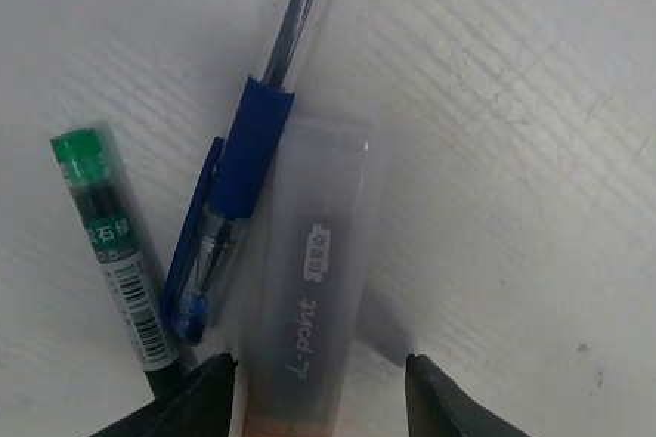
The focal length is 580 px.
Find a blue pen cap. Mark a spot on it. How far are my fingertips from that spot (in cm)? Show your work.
Where the fingertips would meet: at (321, 365), depth ~ 14.8 cm
Blue pen cap: at (263, 109), depth ~ 11.9 cm
Forward = object depth - fingertip depth = 11.9 - 14.8 = -2.9 cm
Right of the fingertips ~ -1.0 cm
Down from the fingertips ~ -5.8 cm
Distance = sqrt(forward**2 + right**2 + down**2) = sqrt((-2.9)**2 + (-1.0)**2 + (-5.8)**2) = 6.6 cm
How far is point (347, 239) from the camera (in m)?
0.130
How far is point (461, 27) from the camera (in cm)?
12.1
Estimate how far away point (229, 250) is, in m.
0.134
